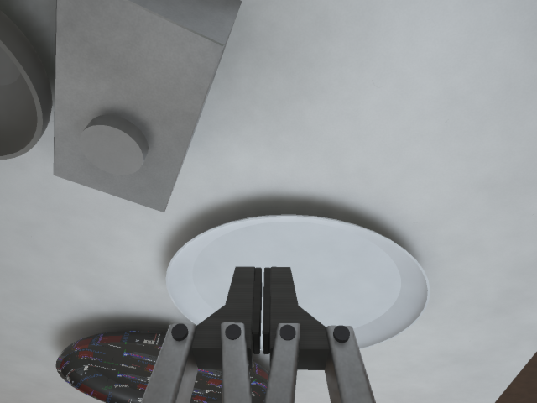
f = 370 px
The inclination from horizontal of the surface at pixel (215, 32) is 90°.
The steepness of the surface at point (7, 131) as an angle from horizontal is 58°.
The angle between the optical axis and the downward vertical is 46°.
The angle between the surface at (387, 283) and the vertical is 90°.
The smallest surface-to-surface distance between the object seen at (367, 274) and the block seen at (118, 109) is 48 mm.
